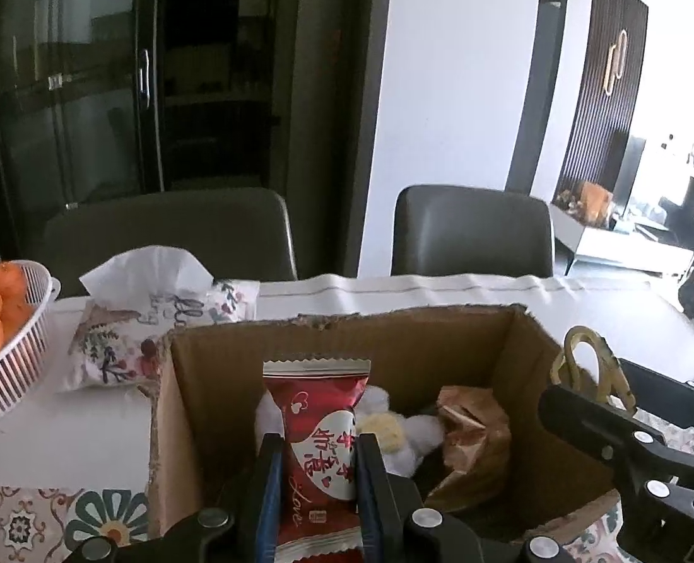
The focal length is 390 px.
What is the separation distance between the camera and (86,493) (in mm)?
228

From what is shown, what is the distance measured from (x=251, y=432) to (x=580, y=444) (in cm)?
20.4

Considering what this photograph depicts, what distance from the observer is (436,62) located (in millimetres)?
1174

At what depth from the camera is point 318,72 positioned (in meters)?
1.317

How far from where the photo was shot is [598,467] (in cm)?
17.5

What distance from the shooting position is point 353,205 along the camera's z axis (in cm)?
139.5

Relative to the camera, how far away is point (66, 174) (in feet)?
3.686

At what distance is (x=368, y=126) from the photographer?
1249 millimetres

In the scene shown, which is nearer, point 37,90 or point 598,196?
point 37,90

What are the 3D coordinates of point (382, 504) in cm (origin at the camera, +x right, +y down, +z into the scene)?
(0.9, 5.0, 7.7)

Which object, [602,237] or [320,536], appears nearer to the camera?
[320,536]

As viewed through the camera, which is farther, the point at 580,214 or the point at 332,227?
the point at 580,214

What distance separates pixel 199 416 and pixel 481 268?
0.564 meters

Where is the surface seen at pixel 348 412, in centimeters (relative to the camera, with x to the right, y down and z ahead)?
(0.1, 3.9, 11.2)

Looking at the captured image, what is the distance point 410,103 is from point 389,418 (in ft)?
4.122

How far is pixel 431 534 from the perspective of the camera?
6.5cm

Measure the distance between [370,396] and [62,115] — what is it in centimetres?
144.9

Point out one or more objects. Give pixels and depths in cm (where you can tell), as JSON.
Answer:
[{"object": "brown packet", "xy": [468, 442], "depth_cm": 20.9}, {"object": "floral tissue pack", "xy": [158, 323]}, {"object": "open cardboard box", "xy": [196, 411], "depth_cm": 21.9}, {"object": "red snack packet", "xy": [318, 455], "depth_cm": 10.2}]
